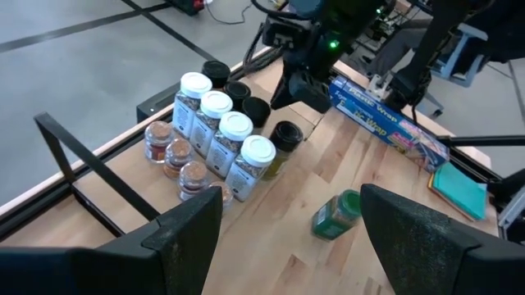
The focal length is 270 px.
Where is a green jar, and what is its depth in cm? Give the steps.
Pixel: (336, 217)
Endpoints: (328, 202), (347, 230)
Span in pixels = √((347 − 328)² + (230 − 202)²) = 34 px
Physical span ≈ 5.2 cm
Distance from the camera = focal length × physical span ÷ span in pixels = 270 × 5.2 ÷ 34 = 41.3 cm
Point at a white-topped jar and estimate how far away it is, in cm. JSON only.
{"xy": [195, 83], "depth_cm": 38.8}
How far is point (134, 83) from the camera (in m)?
1.71
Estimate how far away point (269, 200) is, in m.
0.49
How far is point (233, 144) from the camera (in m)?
0.37
